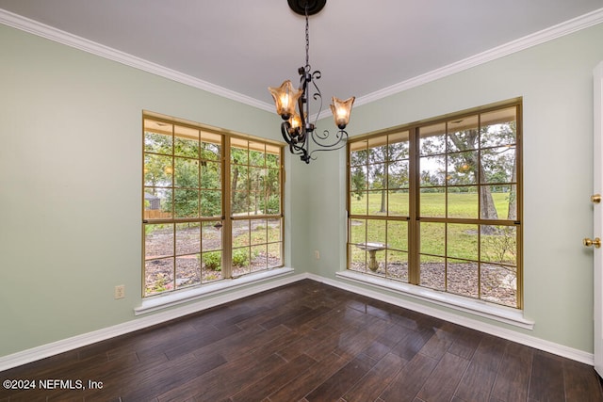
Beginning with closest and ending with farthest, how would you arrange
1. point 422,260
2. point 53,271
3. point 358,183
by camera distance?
1. point 53,271
2. point 422,260
3. point 358,183

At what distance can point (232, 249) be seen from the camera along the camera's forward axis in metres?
3.15

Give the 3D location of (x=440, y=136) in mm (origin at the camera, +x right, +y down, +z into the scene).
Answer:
(1578, -738, 2719)

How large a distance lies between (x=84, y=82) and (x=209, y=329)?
2517 millimetres

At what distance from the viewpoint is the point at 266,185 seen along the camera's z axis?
3.55m

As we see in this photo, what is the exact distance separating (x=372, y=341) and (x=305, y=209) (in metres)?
2.19

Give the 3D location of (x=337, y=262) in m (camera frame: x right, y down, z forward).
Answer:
(0.53, 0.90, 3.51)

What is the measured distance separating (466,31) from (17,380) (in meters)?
4.26

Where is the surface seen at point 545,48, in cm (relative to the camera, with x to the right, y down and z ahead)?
(205, -128, 200)

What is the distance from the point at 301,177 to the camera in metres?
3.87

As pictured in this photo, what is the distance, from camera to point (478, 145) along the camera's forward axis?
8.09 ft

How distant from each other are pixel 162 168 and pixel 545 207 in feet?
12.0

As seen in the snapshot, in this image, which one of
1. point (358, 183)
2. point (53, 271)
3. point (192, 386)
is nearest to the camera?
point (192, 386)

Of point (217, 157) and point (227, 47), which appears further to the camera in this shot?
point (217, 157)

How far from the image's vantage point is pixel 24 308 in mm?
1851

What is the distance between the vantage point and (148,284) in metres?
2.55

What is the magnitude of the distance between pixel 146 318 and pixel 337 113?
2.63m

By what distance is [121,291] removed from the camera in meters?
2.26

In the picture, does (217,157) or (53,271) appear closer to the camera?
(53,271)

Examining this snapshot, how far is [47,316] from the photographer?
193 cm

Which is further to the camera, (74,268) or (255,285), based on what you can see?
(255,285)

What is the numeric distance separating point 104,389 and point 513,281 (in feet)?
11.2

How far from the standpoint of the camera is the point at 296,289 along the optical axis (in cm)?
336
